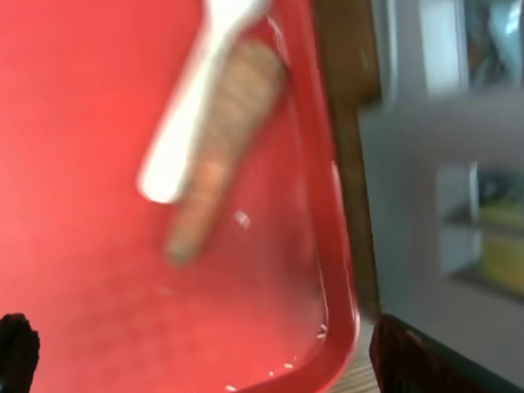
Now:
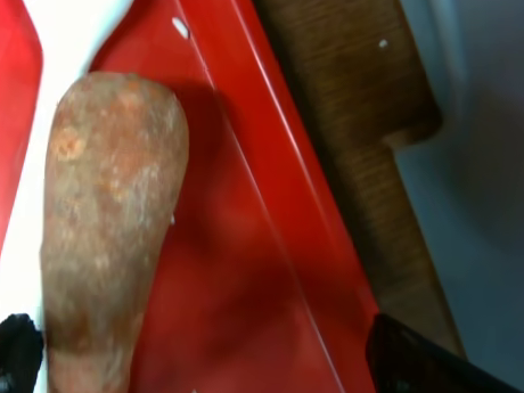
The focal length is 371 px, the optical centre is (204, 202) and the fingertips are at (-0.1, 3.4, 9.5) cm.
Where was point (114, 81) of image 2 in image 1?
[265, 49]
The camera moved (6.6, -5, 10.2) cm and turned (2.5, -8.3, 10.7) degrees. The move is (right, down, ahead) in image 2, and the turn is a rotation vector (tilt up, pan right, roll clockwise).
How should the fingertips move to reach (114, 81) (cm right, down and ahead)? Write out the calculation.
Match in image 1: (265, 49)
Lens distortion: small
Without the rotation = (265, 49) rotated by (-2.5, 8.3, -10.7) degrees = (291, 50)
Parallax in x = 291 - 114 = 177 px
Pixels from centre = 291 - 204 = 87 px
Depth = (focal length × move right - pixels from centre × move ahead) / parallax = (371 × 6.6 - 87 × 10.2) / 177 = (2448.6 - 887.4) / 177 = 1561.2 / 177 = 8.8 cm
Right of the camera = (x - centre x) × depth / focal length = (114 - 204) × 8.8 / 371 = -2.1 cm
Down from the camera = (y - centre y) × depth / focal length = (81 - 202) × 8.8 / 371 = -2.9 cm
Offset = (right, down, depth) - fingertips = (-2.1, -2.9, 8.8) - (-0.1, 3.4, 9.5) = (-2.0, -6.3, -0.7) cm
Between the fingers? no
